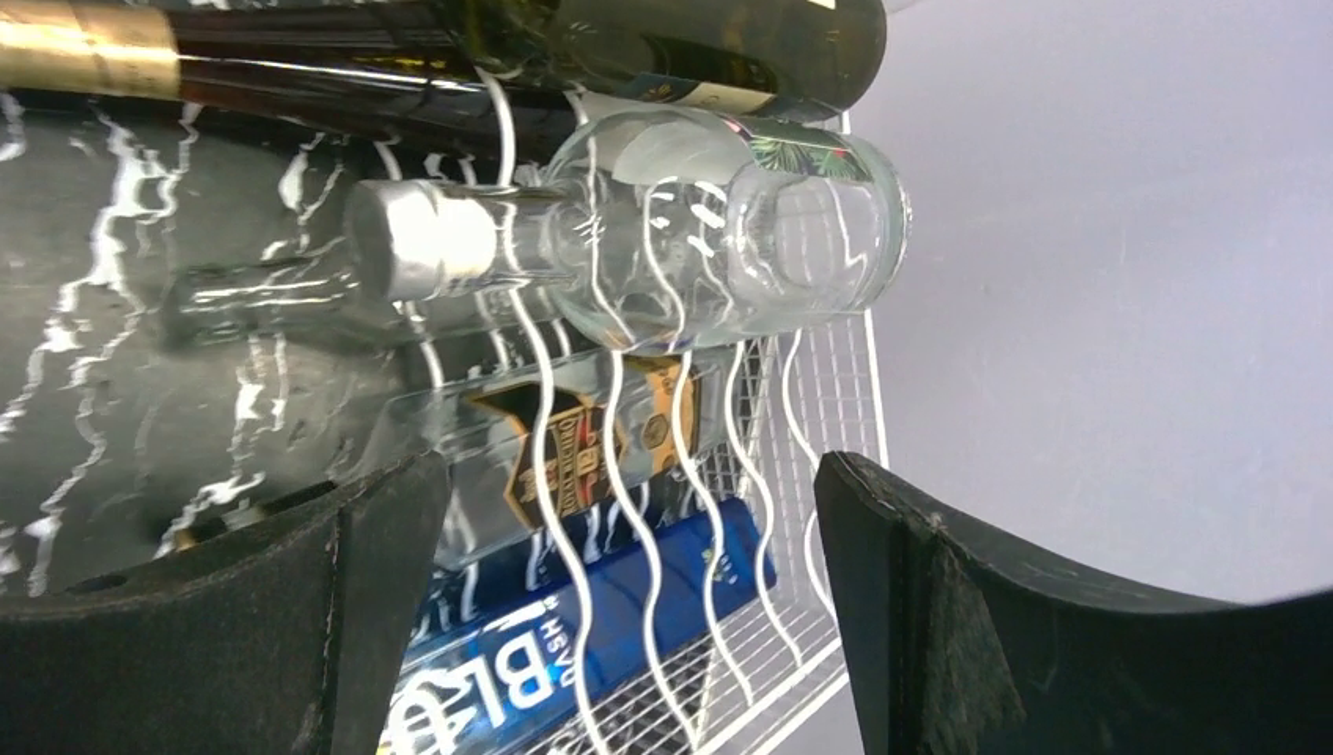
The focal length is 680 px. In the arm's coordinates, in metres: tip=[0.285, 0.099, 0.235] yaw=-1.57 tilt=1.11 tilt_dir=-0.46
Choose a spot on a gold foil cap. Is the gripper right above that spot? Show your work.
Gold foil cap: at (76, 47)
Going straight down, the gripper lands at: (322, 444)
Gap right in the image ≈ -0.092 m
Gap up in the image ≈ 0.133 m
Image right, in the arm's axes = (cos(yaw), sin(yaw)) = (cos(-1.57), sin(-1.57)) = (0.001, -1.000)
Image up, in the arm's axes = (-sin(yaw), cos(yaw)) = (1.000, 0.001)
Move = gap right × image right + gap up × image up = -0.092 × (0.001, -1.000) + 0.133 × (1.000, 0.001) = (0.133, 0.092) m
Goal = tip + move = (0.285, 0.099) + (0.133, 0.092) = (0.418, 0.191) m
Length of the move = √(0.133² + 0.092²) = 0.162 m
Lined up (within 0.02 m)? 0.162 ≥ 0.02, so no
